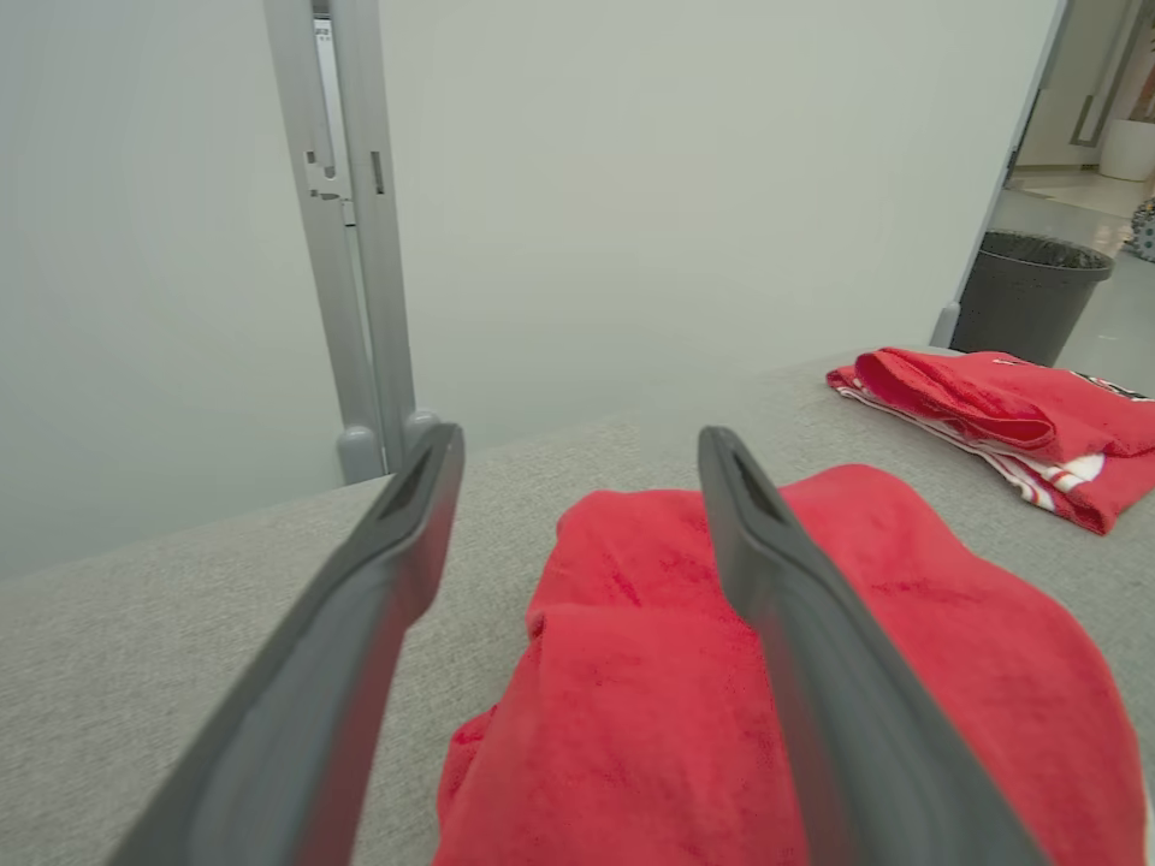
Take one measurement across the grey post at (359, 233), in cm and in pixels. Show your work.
Actual span ≈ 7.9 cm
Edge pixels: (306, 242), (397, 227)
Span in the image = √((397 - 306)² + (242 - 227)²) = 92 px
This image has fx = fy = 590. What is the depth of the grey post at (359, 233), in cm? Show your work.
Distance from the camera = focal length × actual span / span in the image = 590 × 7.9 / 92 = 50.7 cm
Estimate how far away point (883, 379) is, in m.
0.420
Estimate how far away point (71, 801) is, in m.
0.177
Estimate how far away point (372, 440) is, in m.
0.628
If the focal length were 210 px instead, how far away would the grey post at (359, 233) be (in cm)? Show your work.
Distance from the camera = focal length × actual span / span in the image = 210 × 7.9 / 92 = 18.0 cm
